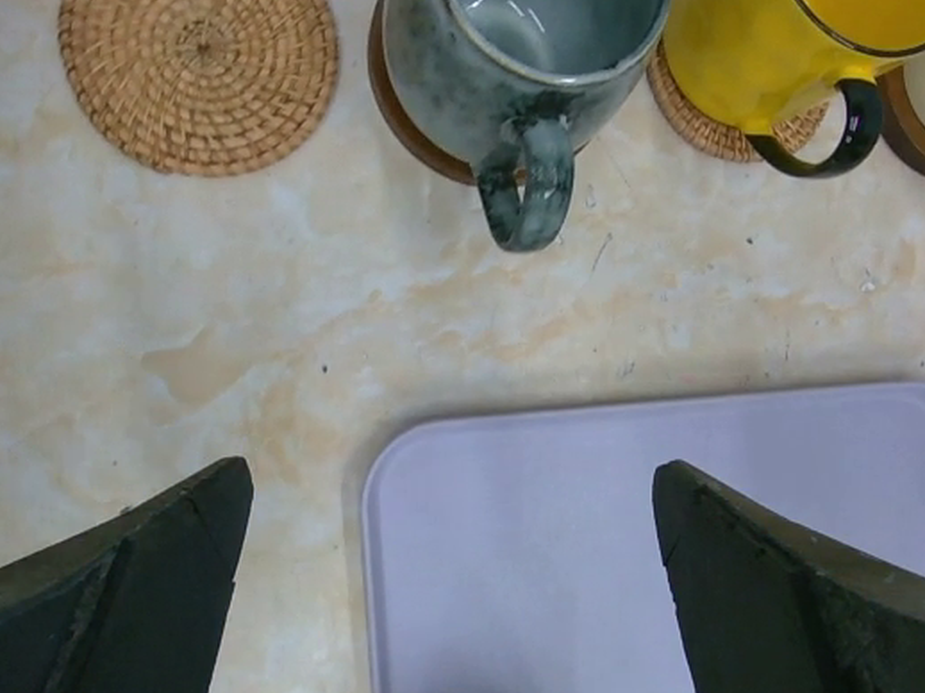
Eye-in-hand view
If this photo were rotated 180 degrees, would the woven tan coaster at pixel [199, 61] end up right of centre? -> yes
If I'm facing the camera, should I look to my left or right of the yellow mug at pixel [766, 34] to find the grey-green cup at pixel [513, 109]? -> right
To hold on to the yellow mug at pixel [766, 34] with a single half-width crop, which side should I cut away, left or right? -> left
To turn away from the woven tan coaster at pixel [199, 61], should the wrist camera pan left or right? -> right
